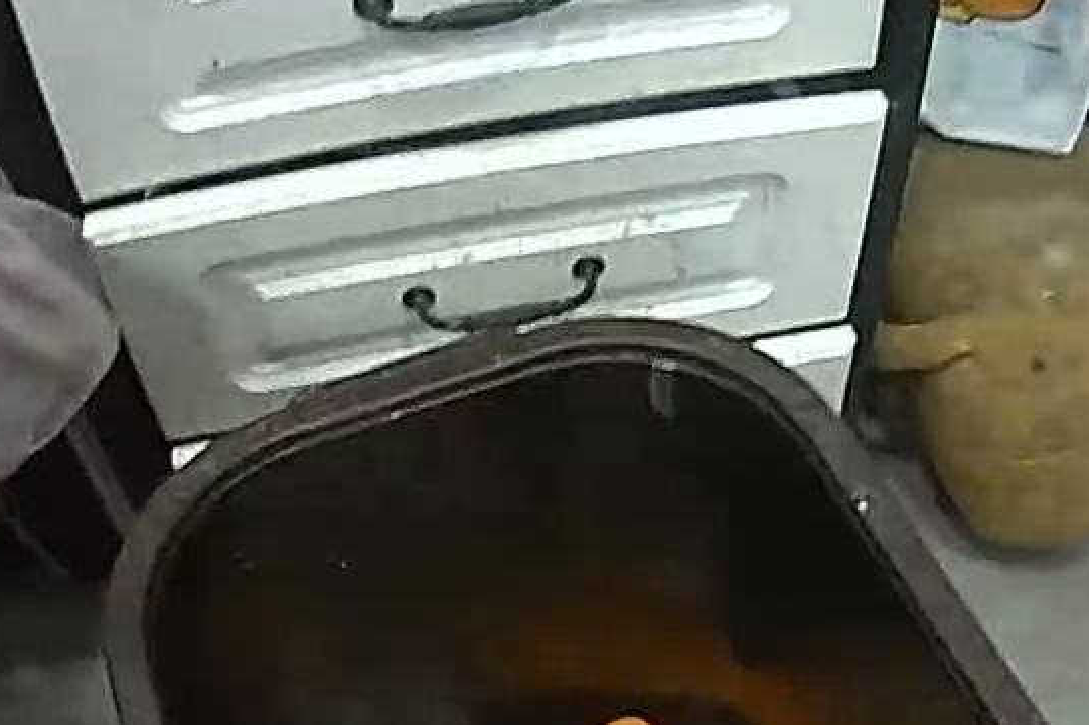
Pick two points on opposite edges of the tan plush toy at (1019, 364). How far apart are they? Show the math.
Real size ≈ 29.3 cm
Opposite edges: (1010, 545), (1031, 155)
Size in the image = √((1031 - 1010)² + (545 - 155)²) = 391 px
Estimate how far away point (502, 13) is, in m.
0.534
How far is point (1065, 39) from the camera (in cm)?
85.6
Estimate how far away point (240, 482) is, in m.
0.336
